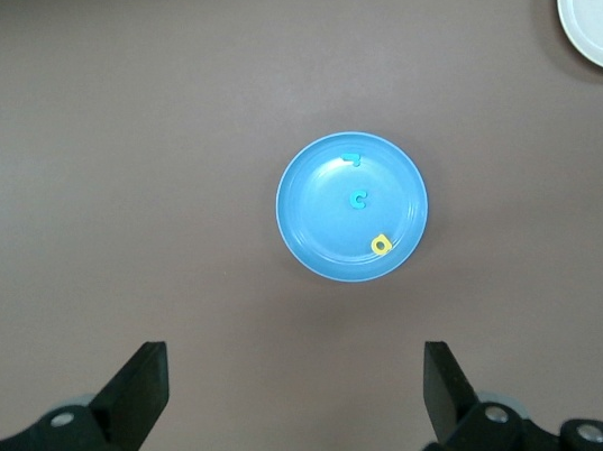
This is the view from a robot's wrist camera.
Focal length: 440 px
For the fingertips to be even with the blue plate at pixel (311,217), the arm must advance 424mm.
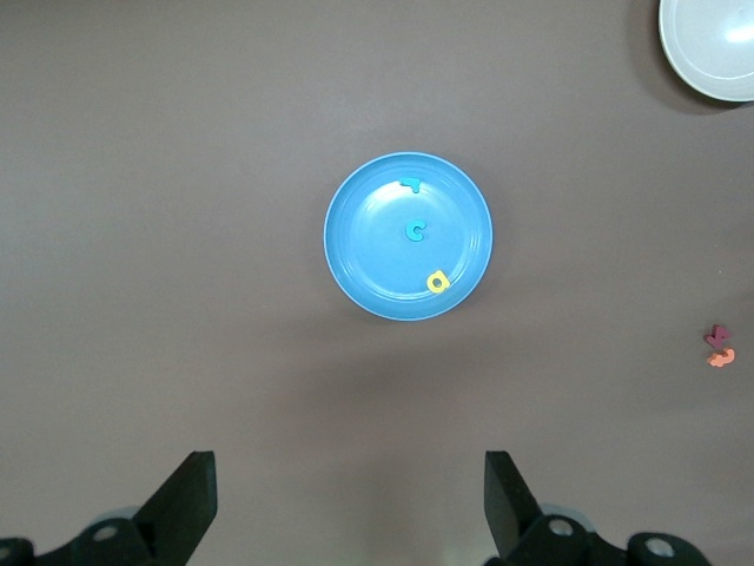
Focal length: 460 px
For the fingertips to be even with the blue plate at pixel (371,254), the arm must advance 399mm.
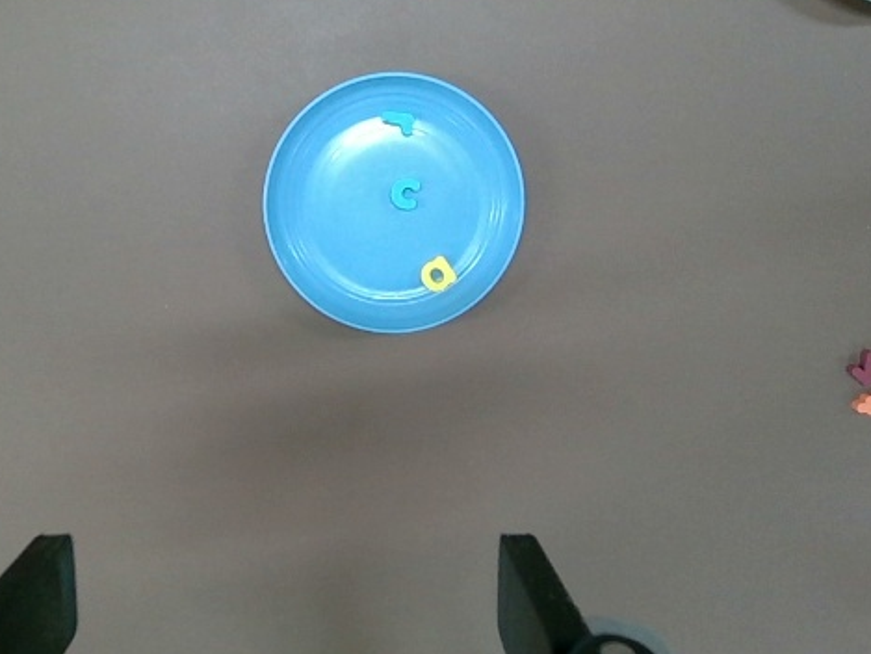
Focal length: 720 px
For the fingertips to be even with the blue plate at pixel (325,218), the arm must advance 409mm.
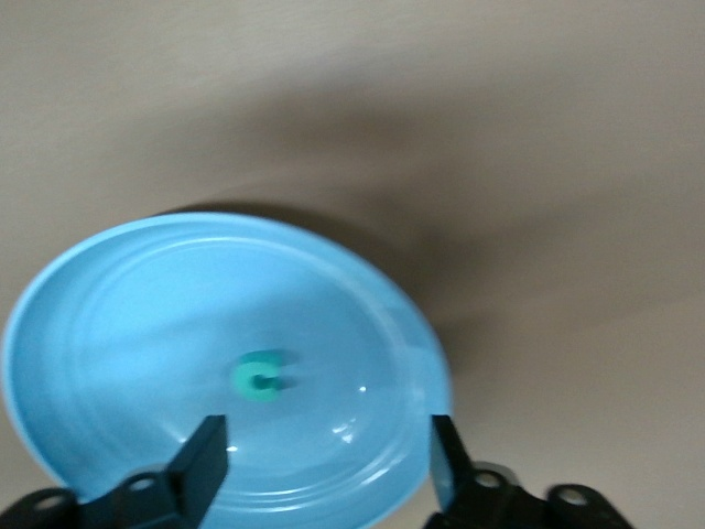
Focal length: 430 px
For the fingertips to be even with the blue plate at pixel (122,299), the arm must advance 25mm.
